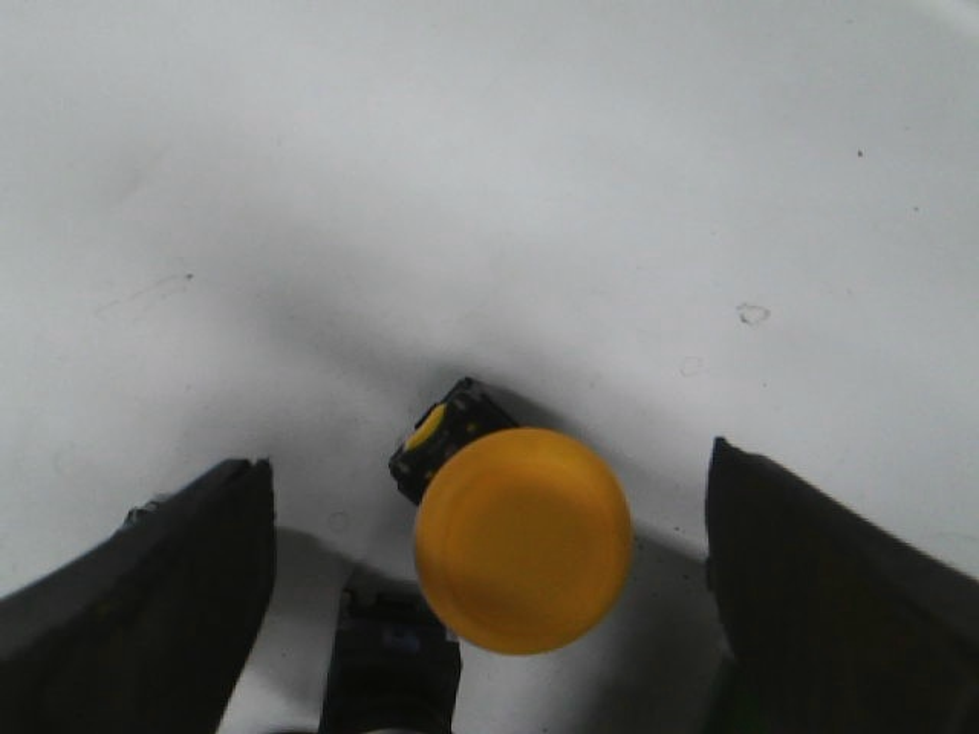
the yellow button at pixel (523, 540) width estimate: 4 centimeters
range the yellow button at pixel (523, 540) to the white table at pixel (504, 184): 11 centimeters
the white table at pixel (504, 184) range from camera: 20 centimeters
